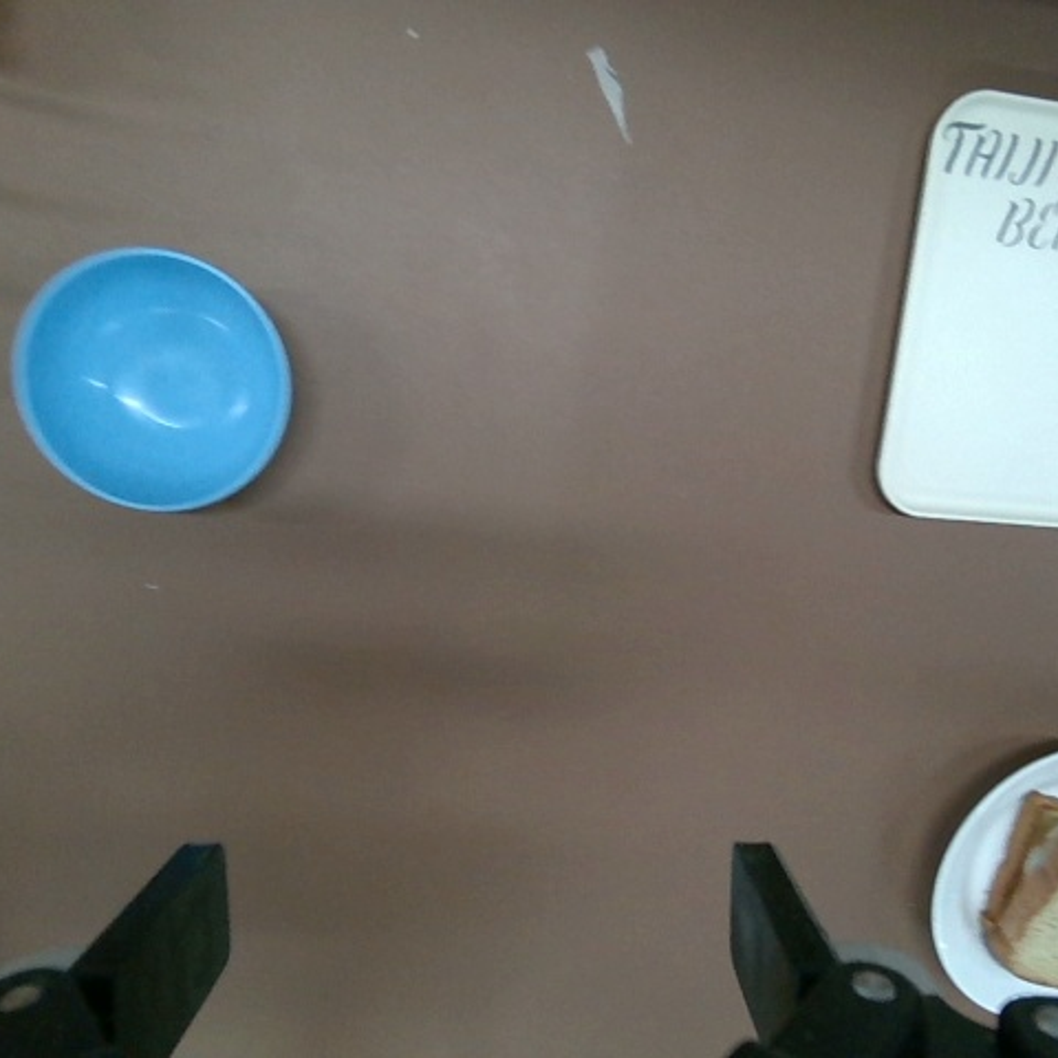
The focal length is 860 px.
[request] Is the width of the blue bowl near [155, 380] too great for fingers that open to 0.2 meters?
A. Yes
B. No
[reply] B
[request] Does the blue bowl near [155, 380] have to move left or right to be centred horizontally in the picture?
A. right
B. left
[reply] A
